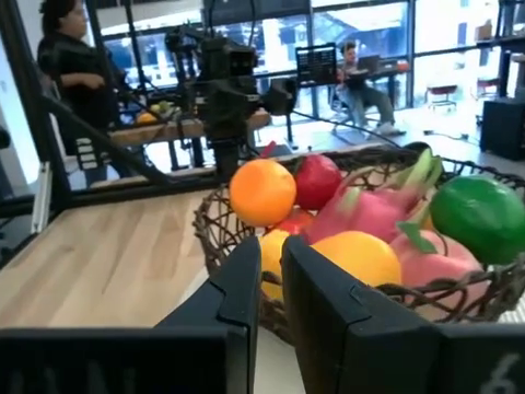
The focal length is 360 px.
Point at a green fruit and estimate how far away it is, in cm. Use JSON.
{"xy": [479, 212], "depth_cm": 28.2}
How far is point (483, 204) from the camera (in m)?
0.283
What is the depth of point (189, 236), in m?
0.552
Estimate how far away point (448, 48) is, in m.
4.203
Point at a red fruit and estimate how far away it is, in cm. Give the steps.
Pixel: (318, 175)
Opposite edges: (303, 208), (328, 158)
Size in pixels = √((328 − 303)² + (208 − 158)²) = 56 px
Real size ≈ 6.6 cm
Depth = focal length × real size / size in pixels = 360 × 6.6 / 56 = 42.4 cm
